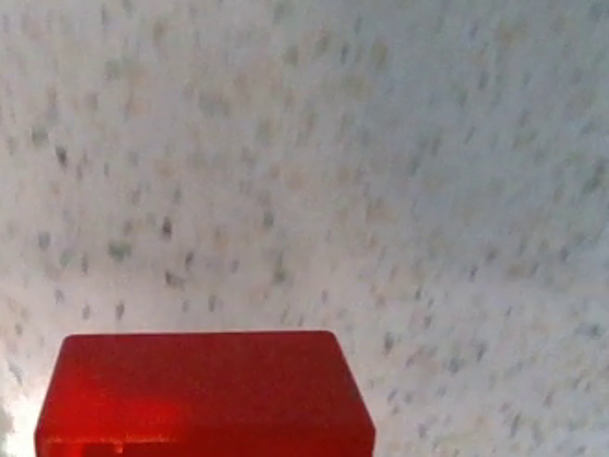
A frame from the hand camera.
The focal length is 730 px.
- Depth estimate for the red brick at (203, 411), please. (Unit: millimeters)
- 68 mm
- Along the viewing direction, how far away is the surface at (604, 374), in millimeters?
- 161 mm
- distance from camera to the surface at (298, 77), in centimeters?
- 13.8 cm
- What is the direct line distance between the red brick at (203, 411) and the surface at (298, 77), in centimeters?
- 8.4 cm
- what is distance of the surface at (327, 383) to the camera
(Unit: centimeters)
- 7.4 cm
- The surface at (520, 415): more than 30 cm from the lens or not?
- no
